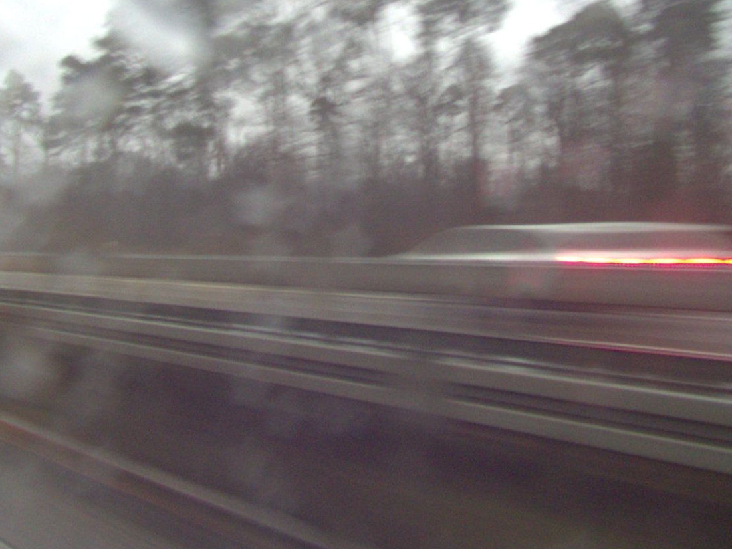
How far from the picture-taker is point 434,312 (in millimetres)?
3911

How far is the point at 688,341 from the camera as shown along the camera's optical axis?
11.1 feet

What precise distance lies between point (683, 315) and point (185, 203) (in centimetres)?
4805

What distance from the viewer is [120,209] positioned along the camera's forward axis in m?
55.7

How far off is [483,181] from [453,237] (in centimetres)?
3222

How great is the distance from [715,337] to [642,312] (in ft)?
1.12

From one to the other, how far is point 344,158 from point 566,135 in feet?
84.1

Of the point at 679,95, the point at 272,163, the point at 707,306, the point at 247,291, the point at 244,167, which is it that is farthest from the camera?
the point at 244,167

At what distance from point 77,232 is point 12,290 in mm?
50511

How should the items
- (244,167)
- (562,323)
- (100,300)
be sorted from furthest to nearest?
(244,167) → (100,300) → (562,323)

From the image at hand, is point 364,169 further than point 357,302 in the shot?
Yes

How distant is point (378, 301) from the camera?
13.3 ft

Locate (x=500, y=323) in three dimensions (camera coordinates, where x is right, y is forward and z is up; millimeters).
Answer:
(732, 3750, -255)

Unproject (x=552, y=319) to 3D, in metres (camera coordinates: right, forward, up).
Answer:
(0.95, 3.54, -0.22)

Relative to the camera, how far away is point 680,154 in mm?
29050

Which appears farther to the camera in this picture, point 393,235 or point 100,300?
point 393,235

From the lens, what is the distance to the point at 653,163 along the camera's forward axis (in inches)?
1911

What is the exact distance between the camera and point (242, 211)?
488 cm

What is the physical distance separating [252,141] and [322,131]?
12592 mm

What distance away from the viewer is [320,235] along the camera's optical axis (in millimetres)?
39089

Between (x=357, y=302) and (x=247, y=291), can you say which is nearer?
(x=357, y=302)

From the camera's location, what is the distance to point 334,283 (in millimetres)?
4341

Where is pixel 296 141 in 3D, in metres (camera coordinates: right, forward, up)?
(-5.48, 51.40, 10.21)
